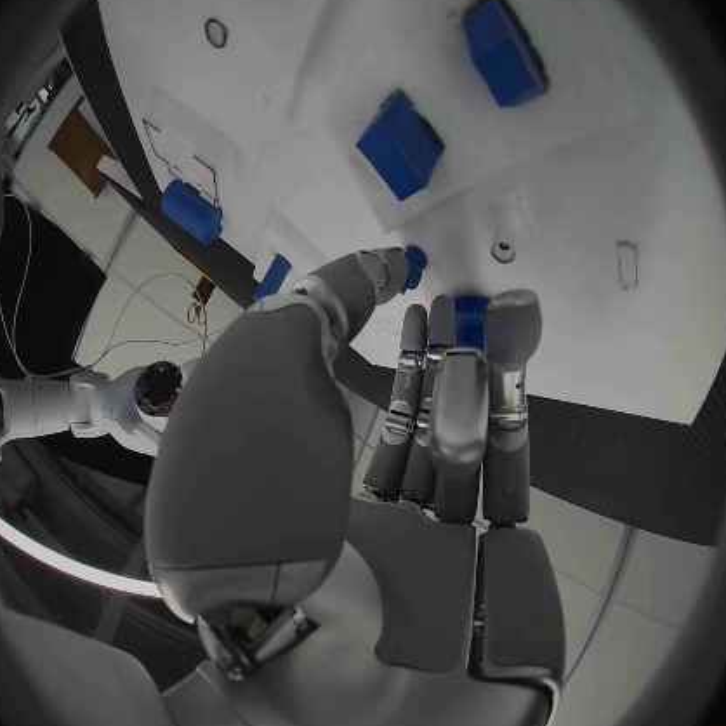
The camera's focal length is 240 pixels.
**Find the distance between the spot at pixel (422, 278) and the camera.**
The distance from the camera to the spot at pixel (422, 278) comes out to 5.5 inches.

**Determine the distance from the spot at pixel (341, 106) to the spot at pixel (160, 245).**
The segment joining the spot at pixel (341, 106) and the spot at pixel (160, 245) has a length of 61.6 inches.

**Need to know the nearer one: the spot at pixel (455, 151) or the spot at pixel (151, 247).**
Of the spot at pixel (455, 151) and the spot at pixel (151, 247), the lower depth value goes to the spot at pixel (455, 151).

**distance camera the spot at pixel (541, 438)**
Seen from the camera, the spot at pixel (541, 438) lies at a depth of 9.5 inches.

**Say the depth of the spot at pixel (160, 245).**
The z-distance from the camera to the spot at pixel (160, 245) is 39.0 inches.

**Compute the depth of the spot at pixel (426, 292) in camera coordinates.**
The distance from the camera to the spot at pixel (426, 292) comes out to 5.9 inches.

